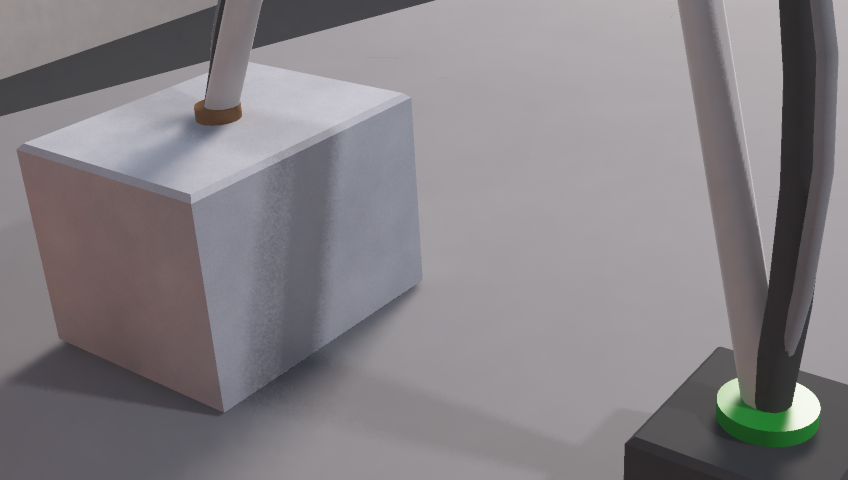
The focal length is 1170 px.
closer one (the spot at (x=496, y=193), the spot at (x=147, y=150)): the spot at (x=147, y=150)
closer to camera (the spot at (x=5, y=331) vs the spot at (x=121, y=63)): the spot at (x=5, y=331)
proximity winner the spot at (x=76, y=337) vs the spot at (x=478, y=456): the spot at (x=478, y=456)
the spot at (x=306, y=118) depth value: 0.411m
